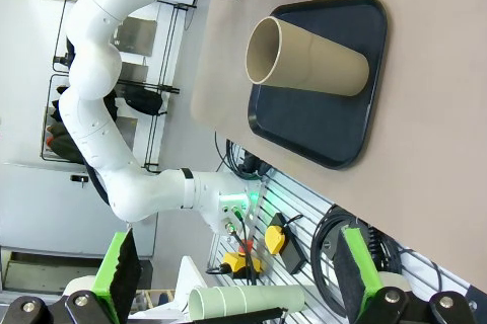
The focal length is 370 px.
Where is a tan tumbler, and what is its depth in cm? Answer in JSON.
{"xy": [287, 56], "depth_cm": 41.4}
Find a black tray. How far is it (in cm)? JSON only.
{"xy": [323, 127], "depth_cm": 57.0}
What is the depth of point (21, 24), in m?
3.65
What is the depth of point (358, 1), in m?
0.51
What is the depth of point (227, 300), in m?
0.68
